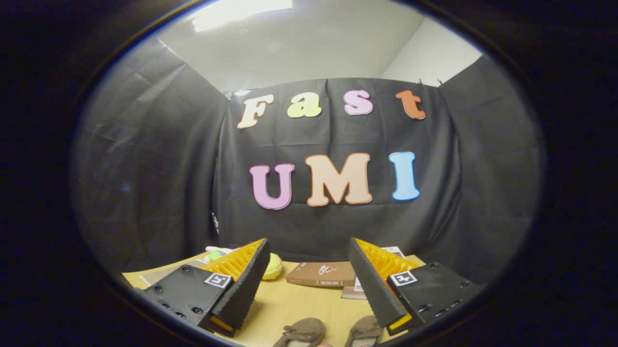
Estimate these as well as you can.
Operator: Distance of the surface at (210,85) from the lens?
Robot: Around 84.8 centimeters
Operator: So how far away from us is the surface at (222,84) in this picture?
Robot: Around 130.8 centimeters
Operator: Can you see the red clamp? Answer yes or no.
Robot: No
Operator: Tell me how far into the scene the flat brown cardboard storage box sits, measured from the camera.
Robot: Around 51.0 centimeters
